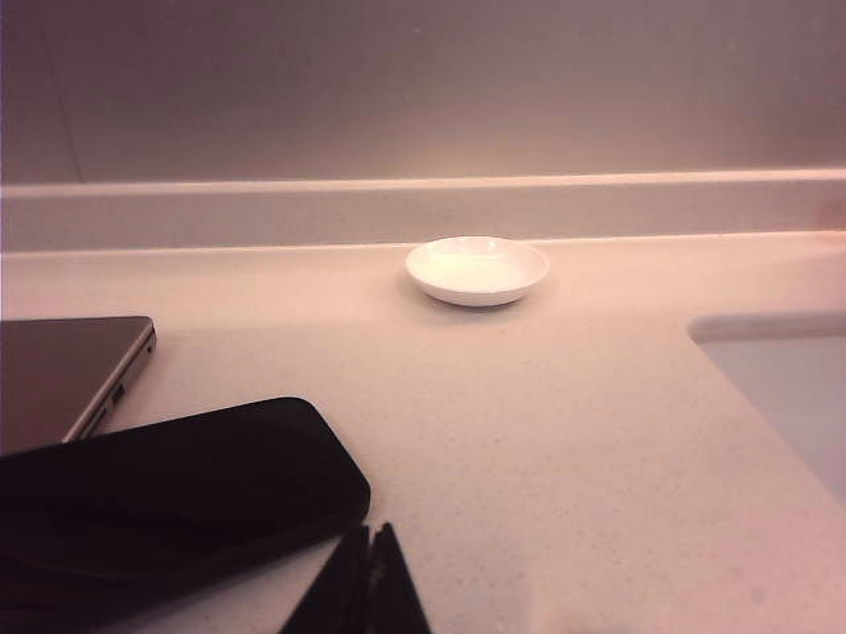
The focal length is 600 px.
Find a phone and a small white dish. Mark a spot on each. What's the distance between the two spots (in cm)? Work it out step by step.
Phone: at (198, 489), depth ≈ 23.8 cm
Small white dish: at (477, 270), depth ≈ 45.5 cm
Gap across the image ≈ 16.3 cm
Depth gap = 45.5 - 23.8 = 21.7 cm
Straight-line distance = sqrt(gap across the image^2 + depth gap^2) = sqrt(16.3^2 + 21.7^2) = 27.1 cm
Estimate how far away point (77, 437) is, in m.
0.263
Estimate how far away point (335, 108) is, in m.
0.482
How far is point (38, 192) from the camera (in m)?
0.485
